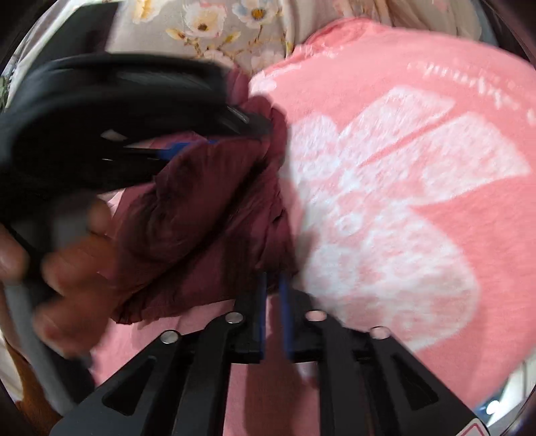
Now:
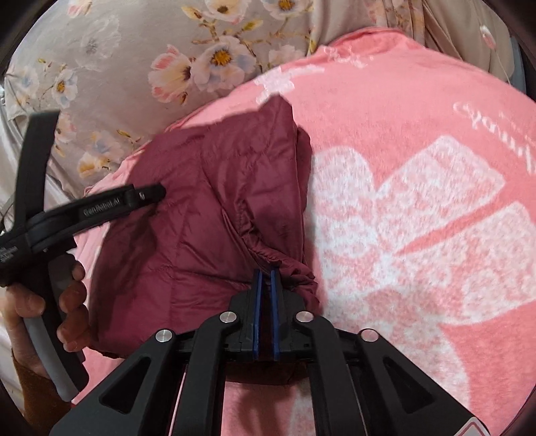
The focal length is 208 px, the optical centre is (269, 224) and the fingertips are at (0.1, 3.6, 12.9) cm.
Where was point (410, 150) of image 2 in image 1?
[367, 102]
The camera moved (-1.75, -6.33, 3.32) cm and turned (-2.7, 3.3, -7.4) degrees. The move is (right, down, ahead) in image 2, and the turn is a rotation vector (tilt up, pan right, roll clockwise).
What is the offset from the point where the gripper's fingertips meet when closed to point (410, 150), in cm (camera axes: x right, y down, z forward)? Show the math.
Same point in image 1: (367, 102)
Lens distortion: too large to triangulate
Depth by eye ≈ 16.1 cm
Right of the camera ≈ 13.9 cm
Down from the camera ≈ -7.3 cm
Offset = (right, down, depth) - fingertips = (13.9, -7.3, 16.1) - (0.1, 3.6, 12.9) = (13.8, -10.9, 3.2) cm
Between the fingers? no
